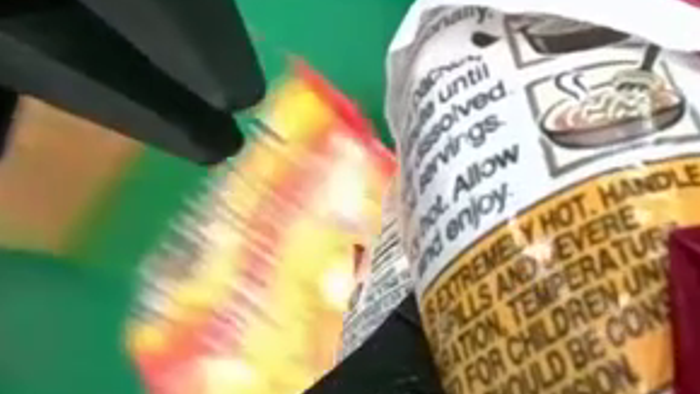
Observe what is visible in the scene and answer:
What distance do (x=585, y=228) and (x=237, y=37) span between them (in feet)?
0.347

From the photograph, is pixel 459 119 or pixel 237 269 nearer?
pixel 459 119

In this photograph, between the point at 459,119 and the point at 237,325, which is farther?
the point at 237,325

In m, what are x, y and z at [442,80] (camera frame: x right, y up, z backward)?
(0.009, 0.012, -0.079)

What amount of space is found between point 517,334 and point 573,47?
2.8 cm

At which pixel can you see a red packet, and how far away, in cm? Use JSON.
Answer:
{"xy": [693, 177], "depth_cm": 6.4}

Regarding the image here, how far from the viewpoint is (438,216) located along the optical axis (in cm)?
7.3

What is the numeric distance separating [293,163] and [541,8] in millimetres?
204

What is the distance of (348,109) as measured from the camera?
10.36 inches

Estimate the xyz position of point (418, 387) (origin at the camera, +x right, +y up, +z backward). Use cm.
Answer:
(0.6, -1.5, -6.5)

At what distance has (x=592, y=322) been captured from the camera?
0.060m

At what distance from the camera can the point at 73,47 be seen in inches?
6.46

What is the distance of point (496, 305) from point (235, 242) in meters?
0.222

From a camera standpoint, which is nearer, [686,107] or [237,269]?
[686,107]

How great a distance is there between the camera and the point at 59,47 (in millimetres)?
164

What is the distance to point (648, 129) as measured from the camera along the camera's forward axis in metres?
0.066

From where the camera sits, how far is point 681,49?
0.069 metres

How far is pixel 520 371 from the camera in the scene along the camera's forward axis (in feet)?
0.205
